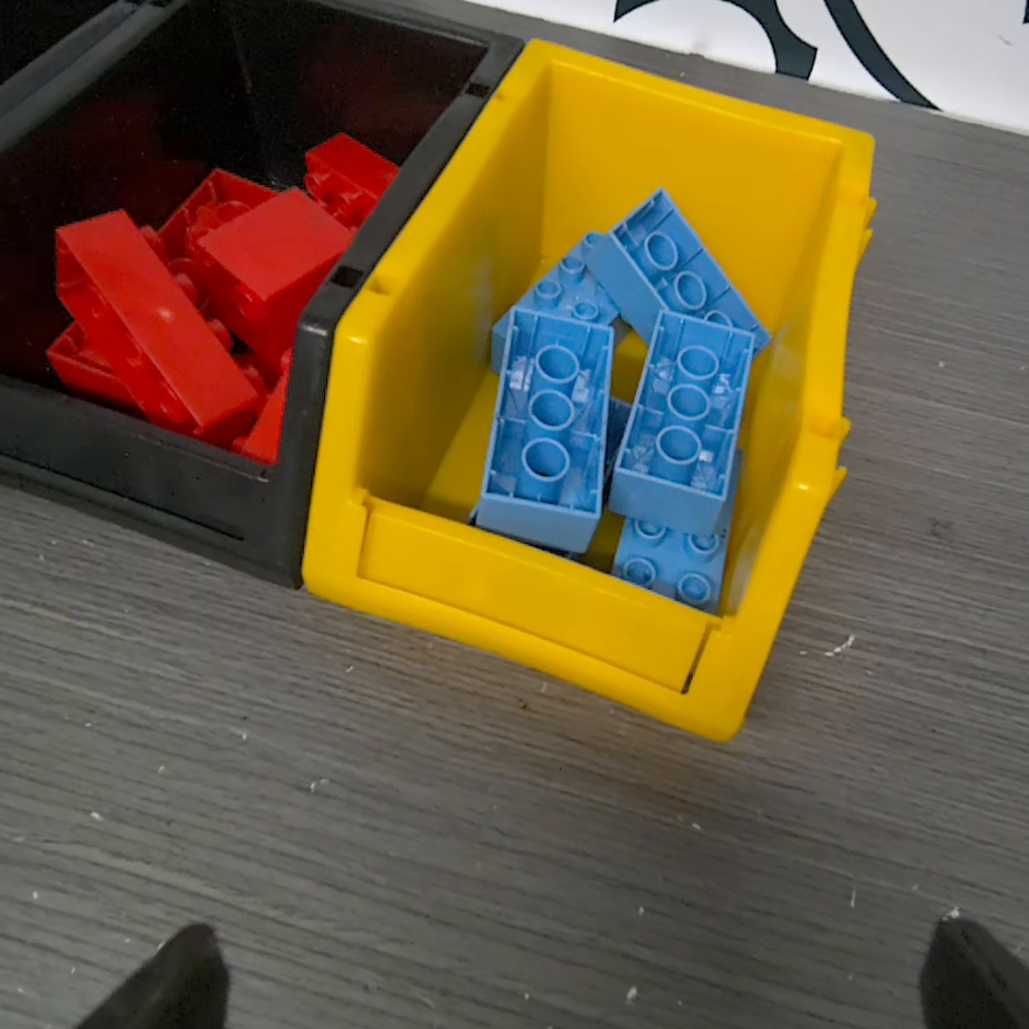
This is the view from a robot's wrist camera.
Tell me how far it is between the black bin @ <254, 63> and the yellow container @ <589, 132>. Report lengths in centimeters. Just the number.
13.3

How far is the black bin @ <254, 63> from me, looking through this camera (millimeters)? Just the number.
295

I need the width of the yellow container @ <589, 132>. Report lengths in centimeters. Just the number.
12.3

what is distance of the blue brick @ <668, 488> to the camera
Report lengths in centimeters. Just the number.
21.7

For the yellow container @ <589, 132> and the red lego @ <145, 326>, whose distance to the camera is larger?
yellow container

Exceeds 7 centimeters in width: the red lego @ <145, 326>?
no

